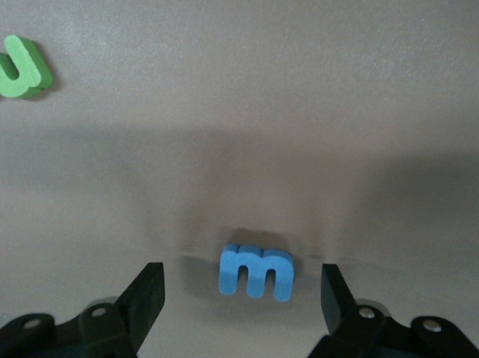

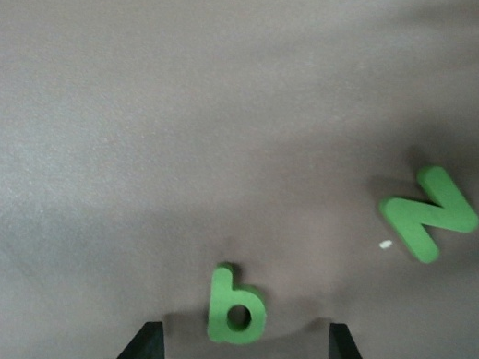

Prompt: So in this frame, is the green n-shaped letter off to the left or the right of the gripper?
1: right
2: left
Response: 1

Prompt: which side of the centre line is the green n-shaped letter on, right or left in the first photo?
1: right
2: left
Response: 2

